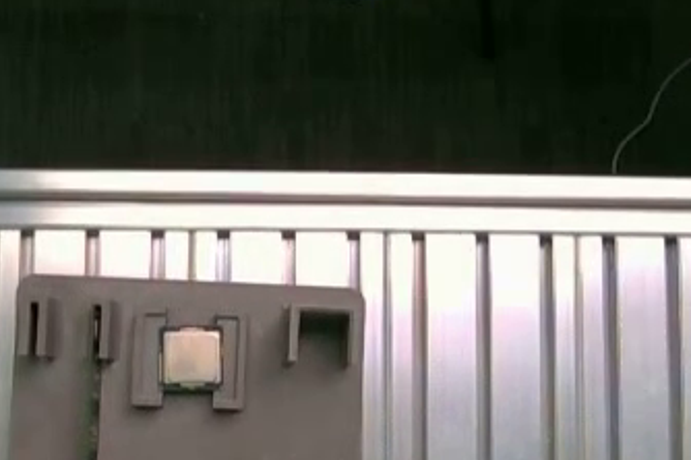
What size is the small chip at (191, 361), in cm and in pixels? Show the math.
Physical size: about 3.4 cm
Edges: (191, 328), (191, 388)
Size in the image = 388 - 328 = 60 px
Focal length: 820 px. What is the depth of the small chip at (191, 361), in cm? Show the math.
Depth = focal length * physical size / size in the image = 820 * 3.4 / 60 = 46.5 cm
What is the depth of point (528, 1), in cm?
135.6
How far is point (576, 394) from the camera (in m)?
0.50
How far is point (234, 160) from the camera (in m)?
1.32
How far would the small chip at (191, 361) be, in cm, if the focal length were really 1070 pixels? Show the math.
Depth = focal length * physical size / size in the image = 1070 * 3.4 / 60 = 60.6 cm
